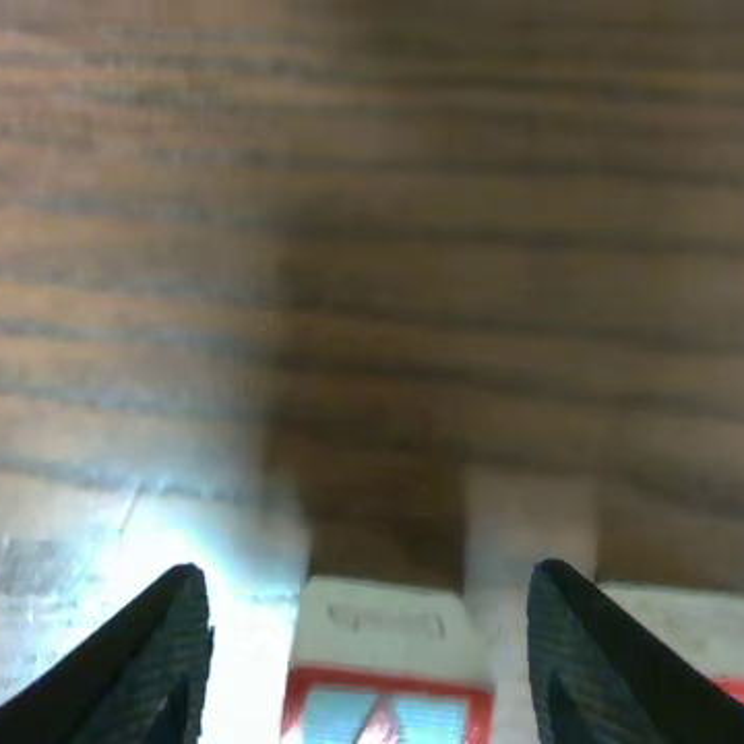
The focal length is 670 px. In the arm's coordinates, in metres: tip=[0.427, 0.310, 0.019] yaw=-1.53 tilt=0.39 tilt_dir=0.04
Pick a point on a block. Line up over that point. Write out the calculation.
Block: at (391, 683)
Going straight down, the gripper lands at: (359, 554)
Error right in the image: about 0.005 m
Error up in the image: about -0.008 m
Image right, in the arm's axes = (cos(yaw), sin(yaw)) = (cos(-1.53), sin(-1.53)) = (0.041, -0.999)
Image up, in the arm's axes = (-sin(yaw), cos(yaw)) = (0.999, 0.041)
Move = error right * image right + error up * image up = 0.005 * (0.041, -0.999) + (-0.008) * (0.999, 0.041) = (-0.008, -0.005) m
Target = tip + move = (0.427, 0.310) + (-0.008, -0.005) = (0.419, 0.305) m
Length of the move = sqrt((-0.008)^2 + (-0.005)^2) = 0.009 m
Lined up before the move (within 0.02 m)? 0.009 < 0.02, so yes
